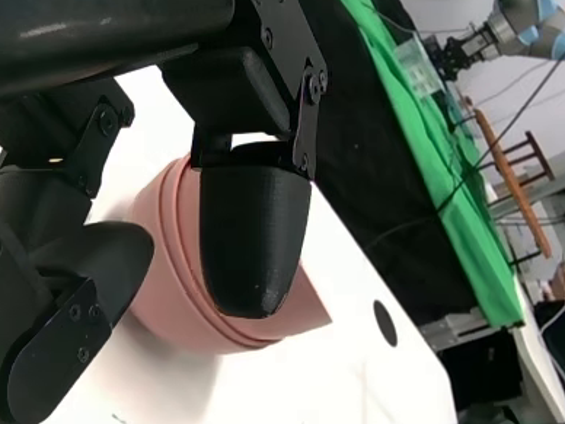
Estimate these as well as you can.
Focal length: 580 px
Looking at this photo, what's the depth of the green cloth at (409, 101), in mm? It may not be in the frame, in which case answer "N/A". 1018 mm.
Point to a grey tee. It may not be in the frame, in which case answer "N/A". N/A
camera distance: the spot at pixel (519, 277) less than the spot at pixel (430, 421)? No.
